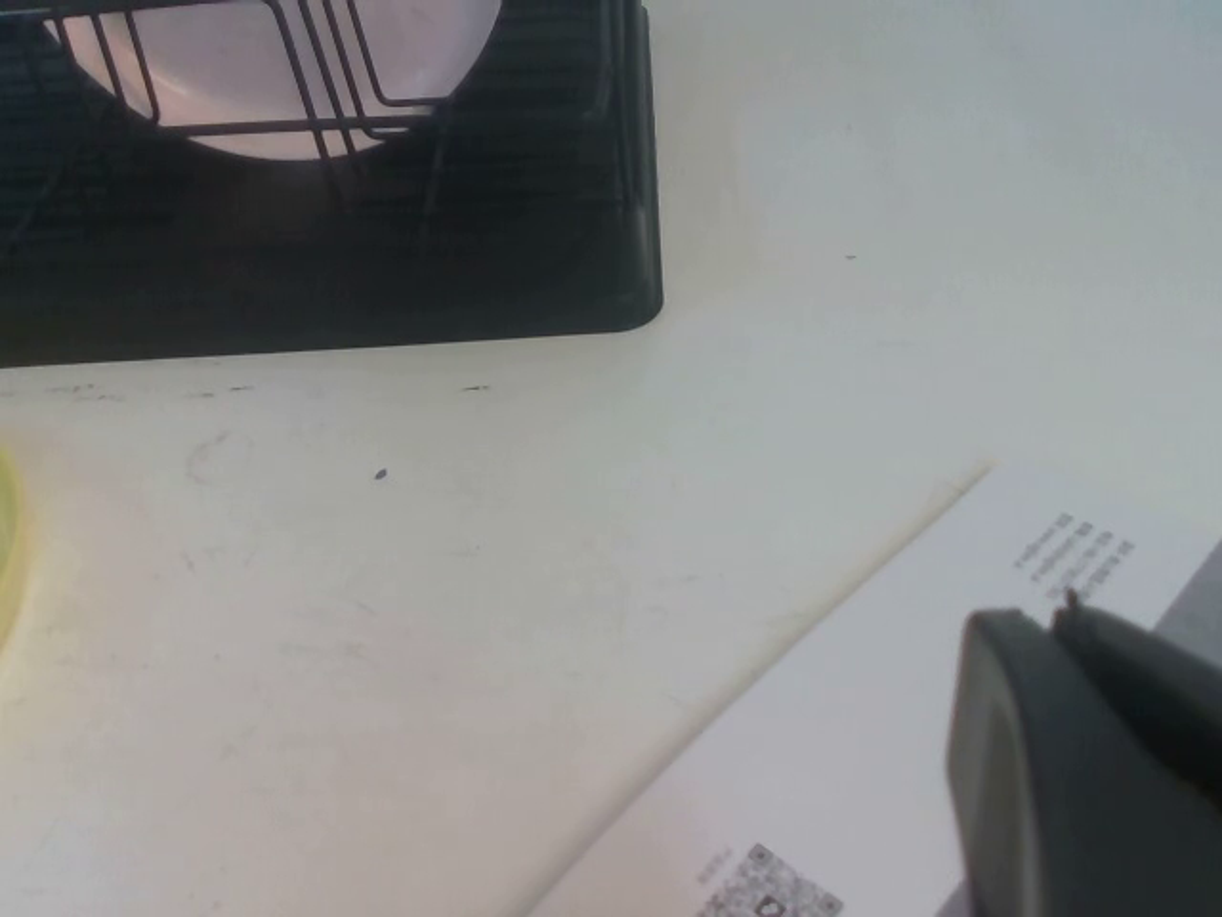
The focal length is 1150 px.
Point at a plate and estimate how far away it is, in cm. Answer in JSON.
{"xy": [218, 58], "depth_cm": 42.5}
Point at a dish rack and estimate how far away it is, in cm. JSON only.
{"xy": [499, 218], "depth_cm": 42.0}
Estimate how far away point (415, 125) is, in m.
0.439
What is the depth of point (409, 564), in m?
0.317
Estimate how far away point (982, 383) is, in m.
0.359
